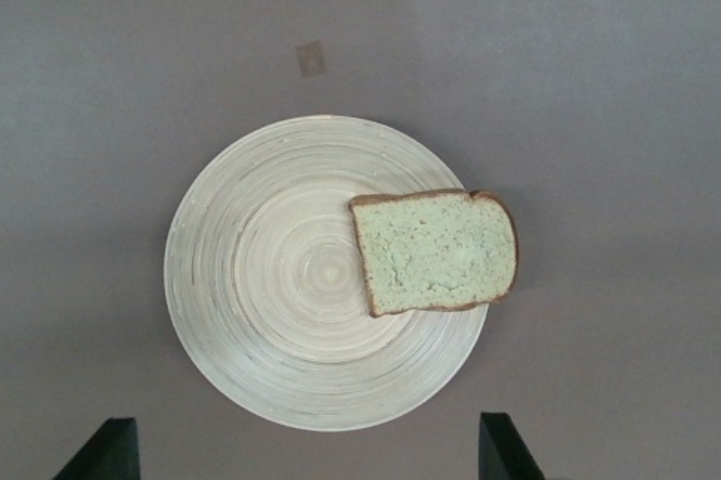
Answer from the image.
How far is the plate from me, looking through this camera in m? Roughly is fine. I'd say 0.56 m.
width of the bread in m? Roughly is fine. Best guess: 0.14 m.
